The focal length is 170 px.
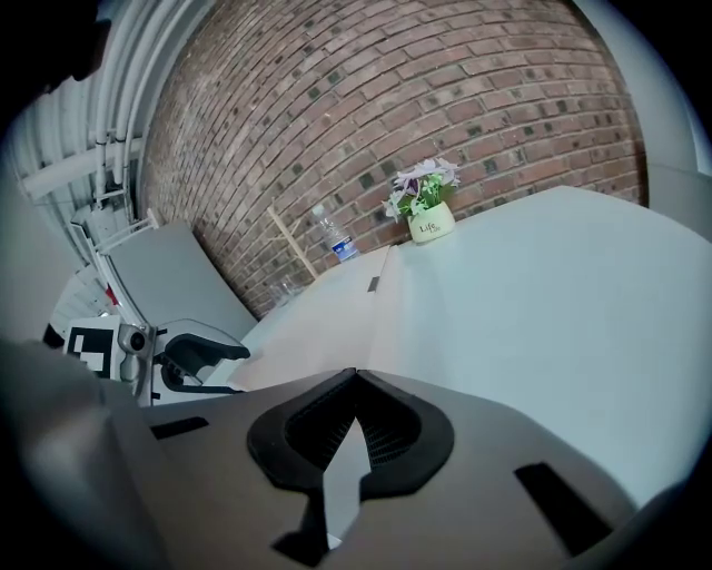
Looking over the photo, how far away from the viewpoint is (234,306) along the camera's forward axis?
0.880 meters

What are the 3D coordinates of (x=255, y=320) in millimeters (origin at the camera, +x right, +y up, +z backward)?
(-647, -221, -973)

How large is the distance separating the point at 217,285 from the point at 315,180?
0.829m

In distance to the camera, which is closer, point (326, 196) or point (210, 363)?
point (210, 363)

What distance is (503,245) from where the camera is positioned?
0.772 ft

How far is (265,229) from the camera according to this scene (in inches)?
26.58

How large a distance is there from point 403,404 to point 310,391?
45mm

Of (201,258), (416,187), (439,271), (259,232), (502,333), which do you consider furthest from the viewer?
(201,258)

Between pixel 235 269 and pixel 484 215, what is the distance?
3.965ft

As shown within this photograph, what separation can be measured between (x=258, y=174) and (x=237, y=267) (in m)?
0.571

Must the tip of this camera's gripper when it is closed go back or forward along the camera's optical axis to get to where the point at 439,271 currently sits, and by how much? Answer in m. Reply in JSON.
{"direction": "forward", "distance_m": 0.177}

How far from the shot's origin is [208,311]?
74.2cm

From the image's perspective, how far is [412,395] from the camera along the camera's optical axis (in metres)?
0.067

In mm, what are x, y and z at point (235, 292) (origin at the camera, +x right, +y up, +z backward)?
(-841, -45, -1021)

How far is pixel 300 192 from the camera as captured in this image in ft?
1.783

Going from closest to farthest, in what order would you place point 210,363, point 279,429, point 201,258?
1. point 279,429
2. point 210,363
3. point 201,258

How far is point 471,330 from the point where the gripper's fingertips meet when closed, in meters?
0.142

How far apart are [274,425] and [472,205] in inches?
23.88

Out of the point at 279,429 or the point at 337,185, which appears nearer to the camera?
the point at 279,429

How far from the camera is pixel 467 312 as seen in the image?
0.179m

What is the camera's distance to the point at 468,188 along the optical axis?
395 mm

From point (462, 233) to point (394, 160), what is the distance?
0.285m

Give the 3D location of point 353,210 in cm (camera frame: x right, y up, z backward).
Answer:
(-0.9, 25.2, -53.6)

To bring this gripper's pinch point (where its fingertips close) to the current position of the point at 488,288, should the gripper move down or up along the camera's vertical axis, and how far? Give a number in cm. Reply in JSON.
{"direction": "up", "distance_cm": 4.9}

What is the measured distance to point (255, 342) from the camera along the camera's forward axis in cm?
52.2

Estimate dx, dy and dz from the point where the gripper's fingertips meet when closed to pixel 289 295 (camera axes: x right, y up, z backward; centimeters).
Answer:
(-28.3, 1.0, -59.9)

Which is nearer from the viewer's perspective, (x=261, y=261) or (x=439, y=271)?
(x=439, y=271)
